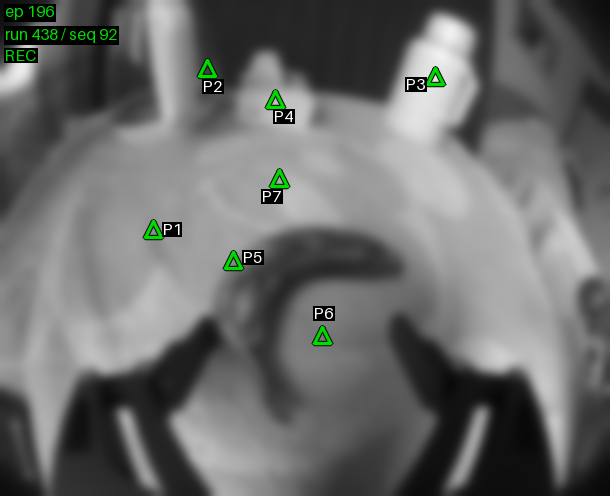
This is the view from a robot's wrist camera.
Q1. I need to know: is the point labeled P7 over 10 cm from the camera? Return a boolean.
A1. true

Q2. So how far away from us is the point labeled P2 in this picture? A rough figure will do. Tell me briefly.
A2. It's about 22 cm away.

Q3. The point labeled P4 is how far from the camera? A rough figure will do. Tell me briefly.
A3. 23 cm from the camera.

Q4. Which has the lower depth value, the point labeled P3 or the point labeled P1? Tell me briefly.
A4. The point labeled P1, by the look of it.

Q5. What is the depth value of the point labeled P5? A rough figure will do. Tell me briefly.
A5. It's about 14 cm away.

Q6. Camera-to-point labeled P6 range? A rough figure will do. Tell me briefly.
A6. Estimated at 12 cm.

